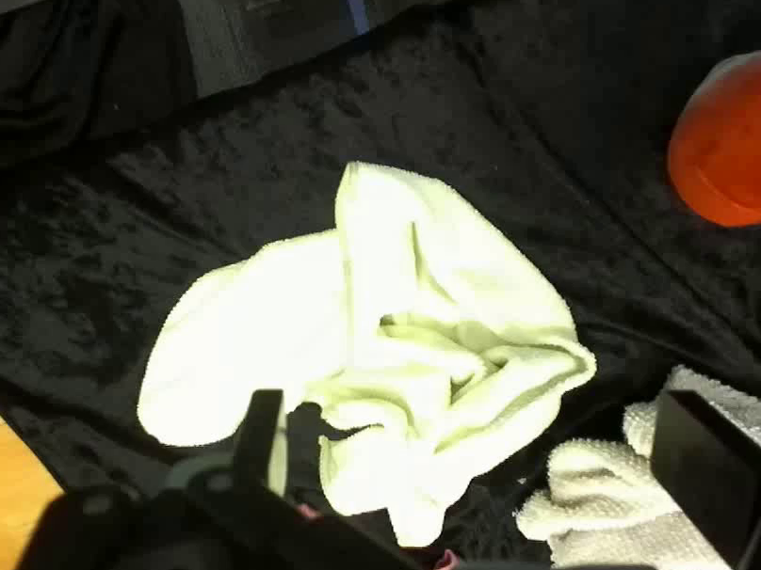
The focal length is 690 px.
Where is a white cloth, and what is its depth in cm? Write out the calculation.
Location: (391, 316)
Opposite edges: (249, 259), (472, 477)
Span in the image = sqrt((472 - 249)^2 + (477 - 259)^2) = 312 px
Real span: about 19.6 cm
Distance from the camera = focal length * real span / span in the image = 690 * 19.6 / 312 = 43.3 cm
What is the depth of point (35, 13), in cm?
128.6
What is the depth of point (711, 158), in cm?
30.8
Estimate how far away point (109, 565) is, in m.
0.10
